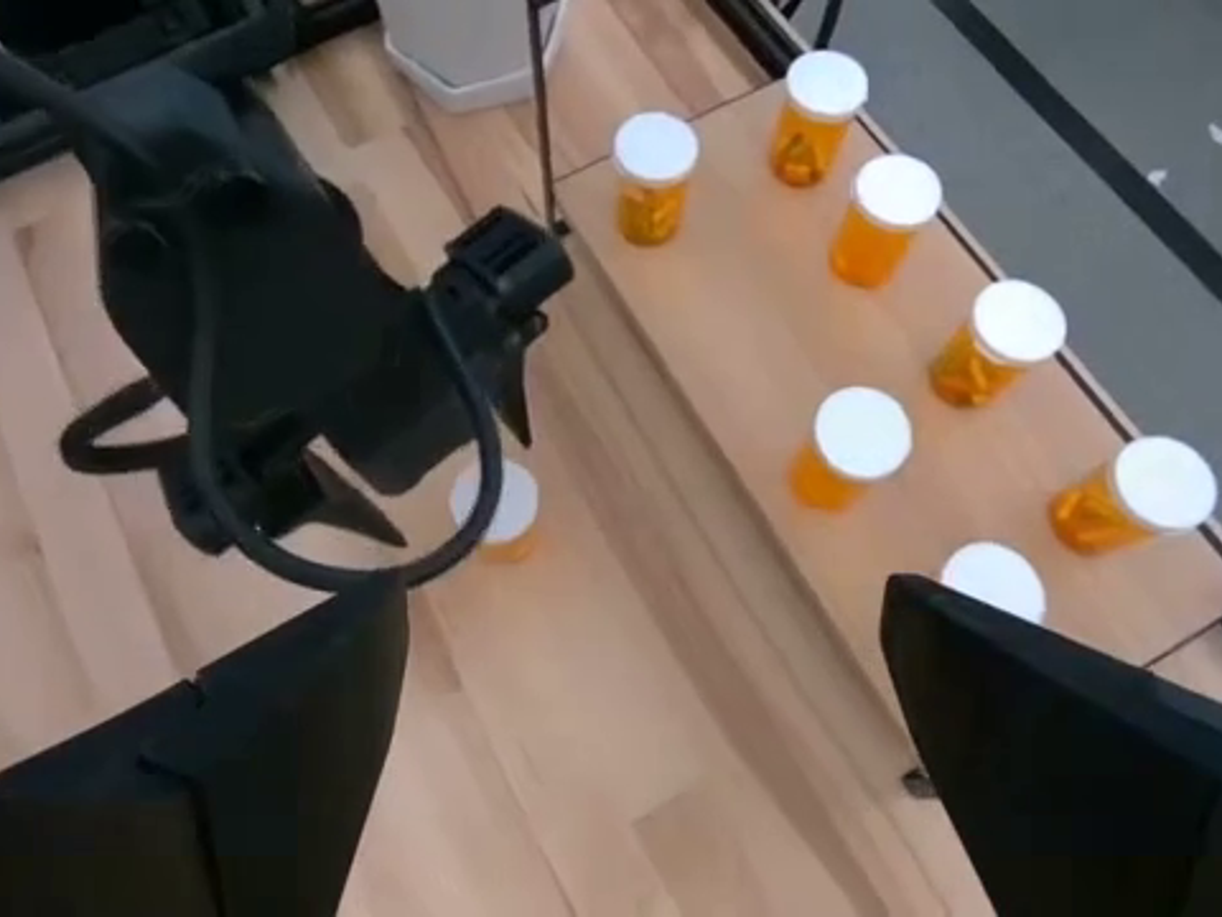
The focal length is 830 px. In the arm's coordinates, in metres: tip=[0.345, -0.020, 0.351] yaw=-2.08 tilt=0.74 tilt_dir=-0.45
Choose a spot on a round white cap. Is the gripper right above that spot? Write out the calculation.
Round white cap: pixel (986, 574)
Going straight down, the gripper lands at: (635, 751)
Gap right in the image ≈ 0.153 m
Gap up in the image ≈ 0.067 m
Image right, in the arm's axes = (cos(yaw), sin(yaw)) = (cos(-2.08), sin(-2.08)) = (-0.487, -0.873)
Image up, in the arm's axes = (-sin(yaw), cos(yaw)) = (0.873, -0.487)
Move = gap right * image right + gap up * image up = 0.153 * (-0.487, -0.873) + 0.067 * (0.873, -0.487) = (-0.016, -0.166) m
Goal = tip + move = (0.345, -0.020) + (-0.016, -0.166) = (0.329, -0.186) m
Distance to move = sqrt((-0.016)^2 + (-0.166)^2) = 0.167 m
Lined up (within 0.02 m)? 0.167 >= 0.02, so no
